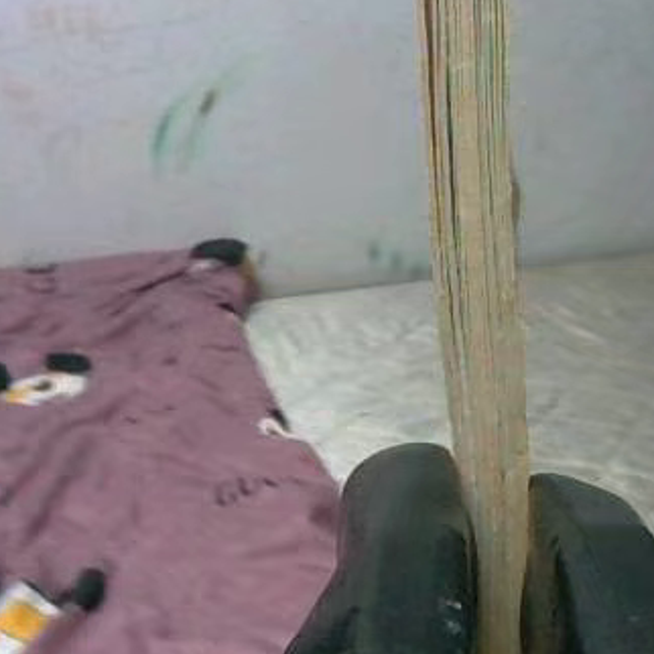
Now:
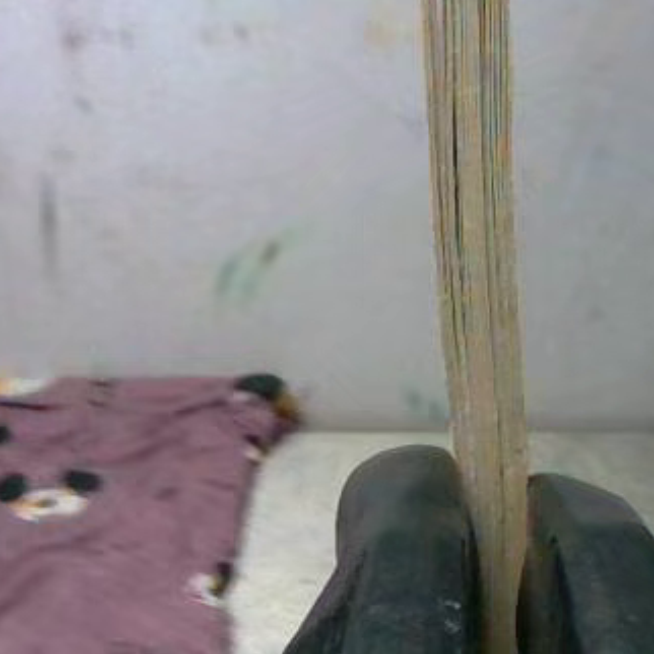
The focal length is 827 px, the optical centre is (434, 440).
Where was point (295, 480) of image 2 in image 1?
[289, 339]
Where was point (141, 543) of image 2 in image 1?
[176, 405]
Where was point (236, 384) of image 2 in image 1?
[192, 253]
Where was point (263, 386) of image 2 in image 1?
[223, 252]
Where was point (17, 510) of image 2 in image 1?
[12, 398]
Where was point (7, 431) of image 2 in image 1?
out of view
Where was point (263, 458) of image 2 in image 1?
[243, 323]
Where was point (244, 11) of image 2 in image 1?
out of view
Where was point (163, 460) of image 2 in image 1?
[146, 333]
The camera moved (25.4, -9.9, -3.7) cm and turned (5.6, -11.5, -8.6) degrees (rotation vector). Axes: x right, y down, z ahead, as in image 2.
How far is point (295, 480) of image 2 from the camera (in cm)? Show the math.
In image 1: (289, 339)
Lens distortion: small
With the camera's turn undone = (289, 339) rotated by (-5.6, 11.5, 8.6) degrees = (467, 413)
Parallax in x = 467 − 295 = 172 px
Pixels from centre = 467 − 434 = 33 px
Depth = (focal length × move right − pixels from centre × move ahead) / parallax = (827 × 25.4 − 33 × (-3.7)) / 172 = (21005.8 − (-122.1)) / 172 = 21127.9 / 172 = 122.8 cm
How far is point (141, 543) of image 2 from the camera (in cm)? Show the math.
In image 1: (176, 405)
Lens distortion: small
With the camera's turn undone = (176, 405) rotated by (-5.6, 11.5, 8.6) degrees = (351, 461)
Parallax in x = 351 − 141 = 210 px
Pixels from centre = 351 − 434 = -83 px
Depth = (focal length × move right − pixels from centre × move ahead) / parallax = (827 × 25.4 − (-83) × (-3.7)) / 210 = (21005.8 − 307.1) / 210 = 20698.7 / 210 = 98.6 cm
